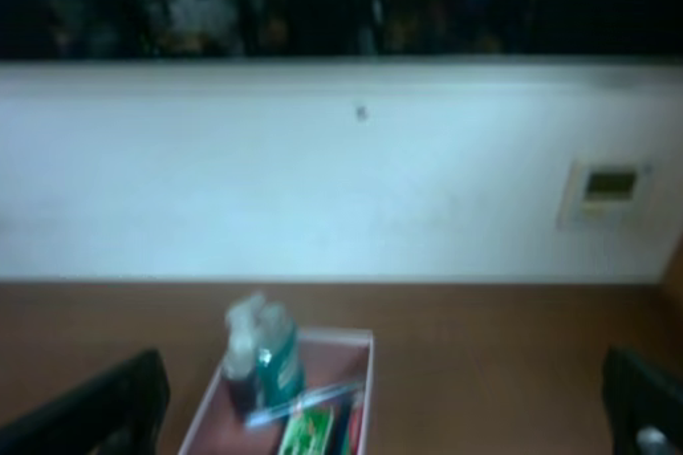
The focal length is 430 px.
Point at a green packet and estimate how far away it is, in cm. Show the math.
Pixel: (308, 426)
Edge pixels: (285, 431), (330, 431)
Span in pixels = 330 - 285 = 45 px
Actual span ≈ 5.7 cm
Depth = focal length * actual span / span in pixels = 430 * 5.7 / 45 = 54.5 cm
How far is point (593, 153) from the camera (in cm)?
68.2
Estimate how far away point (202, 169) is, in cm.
70.5
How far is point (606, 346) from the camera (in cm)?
69.3
